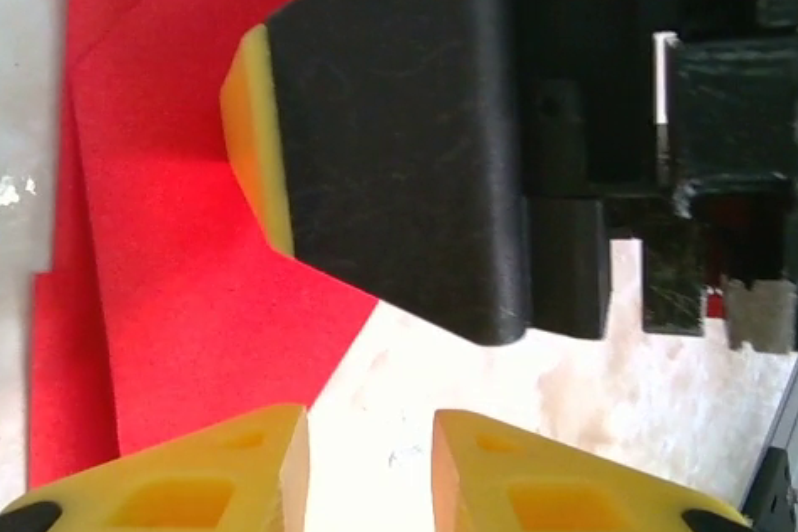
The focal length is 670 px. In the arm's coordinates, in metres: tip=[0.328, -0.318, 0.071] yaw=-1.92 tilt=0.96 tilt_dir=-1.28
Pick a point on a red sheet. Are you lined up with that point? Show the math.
Red sheet: at (174, 325)
Spot straight below the gripper: (158, 378)
Offset right in the picture ≈ 0.004 m
Offset up in the picture ≈ 0.010 m
Picture right, in the arm's axes = (cos(yaw), sin(yaw)) = (cos(-1.92), sin(-1.92)) = (-0.342, -0.940)
Picture up, in the arm's axes = (-sin(yaw), cos(yaw)) = (0.940, -0.342)
Move = offset right × picture right + offset up × picture up = 0.004 × (-0.342, -0.940) + 0.010 × (0.940, -0.342) = (0.008, -0.007) m
Target = tip + move = (0.328, -0.318) + (0.008, -0.007) = (0.336, -0.325) m
Distance to move = √(0.008² + (-0.007)²) = 0.011 m
Lined up (within 0.02 m)? 0.011 < 0.02, so yes
